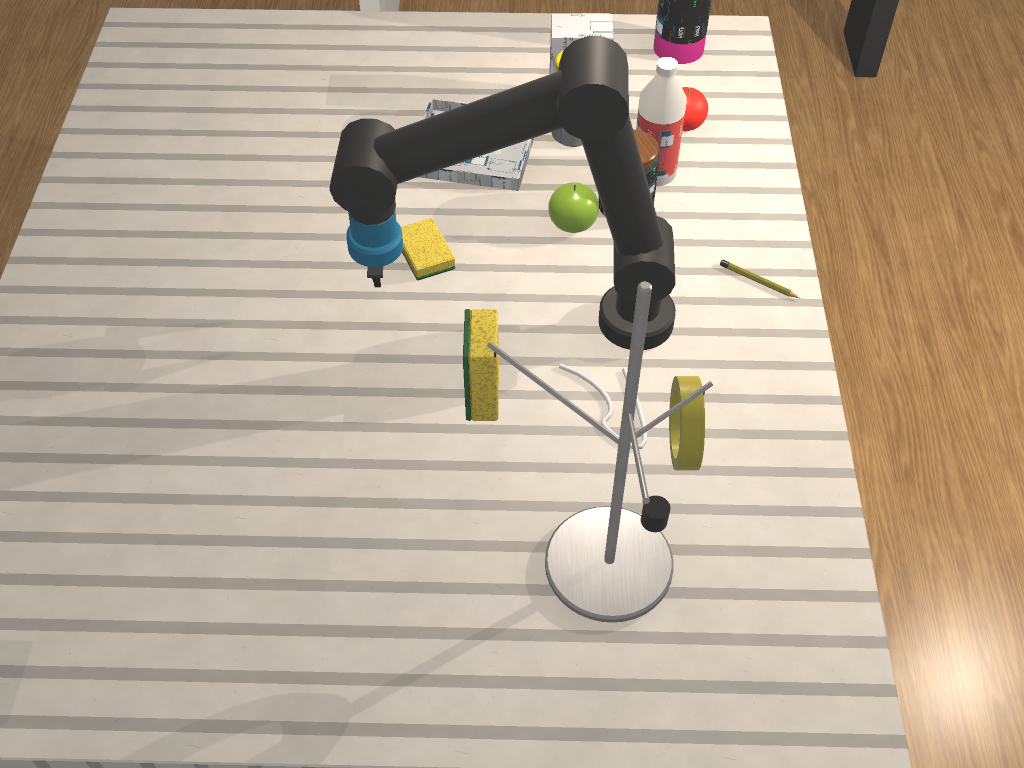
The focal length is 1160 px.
width of the sponge at [426, 249] in scene: 0.06 metres
farther target (the sponge at [426, 249], the cap at [655, 514]): the sponge
